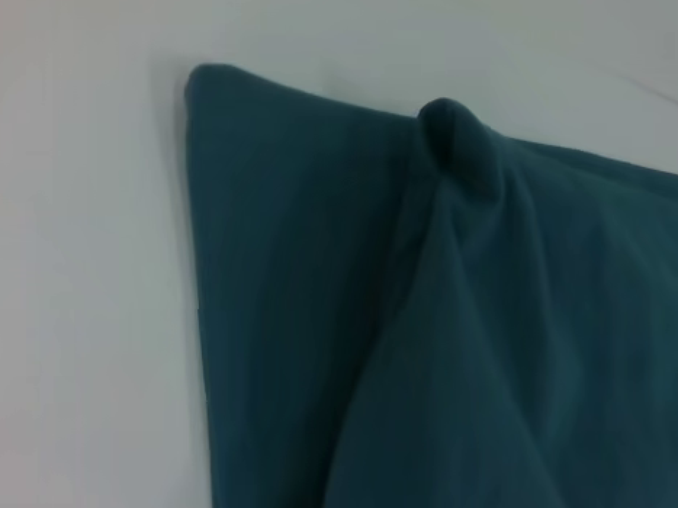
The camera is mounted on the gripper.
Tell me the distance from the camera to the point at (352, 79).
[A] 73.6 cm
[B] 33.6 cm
[B] 33.6 cm
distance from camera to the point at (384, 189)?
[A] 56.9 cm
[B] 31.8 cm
[B] 31.8 cm
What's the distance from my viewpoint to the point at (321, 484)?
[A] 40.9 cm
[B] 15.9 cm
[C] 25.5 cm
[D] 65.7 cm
[C] 25.5 cm
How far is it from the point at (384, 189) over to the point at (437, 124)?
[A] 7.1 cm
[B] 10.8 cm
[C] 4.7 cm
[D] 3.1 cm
[D] 3.1 cm
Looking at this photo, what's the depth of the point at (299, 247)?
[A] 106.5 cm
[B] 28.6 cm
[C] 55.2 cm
[B] 28.6 cm
